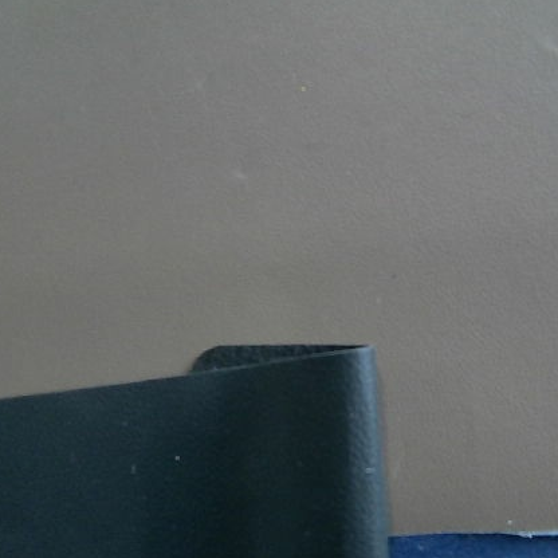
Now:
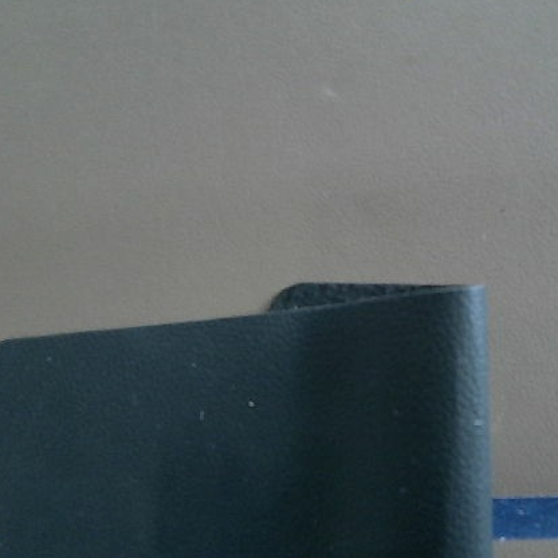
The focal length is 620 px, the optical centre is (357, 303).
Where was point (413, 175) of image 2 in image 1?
[315, 246]
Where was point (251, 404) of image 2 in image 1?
[177, 458]
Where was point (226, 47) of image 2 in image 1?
[148, 136]
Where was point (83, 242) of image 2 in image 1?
[24, 313]
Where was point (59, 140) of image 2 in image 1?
[1, 221]
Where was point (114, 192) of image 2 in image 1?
[51, 268]
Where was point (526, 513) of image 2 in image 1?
[425, 548]
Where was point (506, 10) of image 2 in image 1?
[390, 100]
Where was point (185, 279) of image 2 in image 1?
[116, 345]
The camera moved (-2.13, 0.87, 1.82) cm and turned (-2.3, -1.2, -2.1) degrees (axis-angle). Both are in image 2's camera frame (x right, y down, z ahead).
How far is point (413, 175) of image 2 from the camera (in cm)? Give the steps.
Match in image 1: (315, 246)
Lens distortion: small
With the camera's turn undone = (315, 246) rotated by (2.3, 1.2, 2.1) degrees = (330, 220)
Parallax in x = 330 − 413 = -83 px
Pixels from centre = 330 − 357 = -27 px
Depth = (focal length × move right − pixels from centre × move ahead) / parallax = (620 × (-2.13) − (-27) × 1.82) / (-83) = (-1320.6 − (-49.14)) / (-83) = -1271.46 / (-83) = 15.3 cm
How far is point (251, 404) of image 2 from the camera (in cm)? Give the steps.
Match in image 1: (177, 458)
Lens distortion: small
With the camera's turn undone = (177, 458) rotated by (2.3, 1.2, 2.1) degrees = (188, 425)
Parallax in x = 188 − 251 = -63 px
Pixels from centre = 188 − 357 = -169 px
Depth = (focal length × move right − pixels from centre × move ahead) / parallax = (620 × (-2.13) − (-169) × 1.82) / (-63) = (-1320.6 − (-307.58)) / (-63) = -1013.02 / (-63) = 16.1 cm
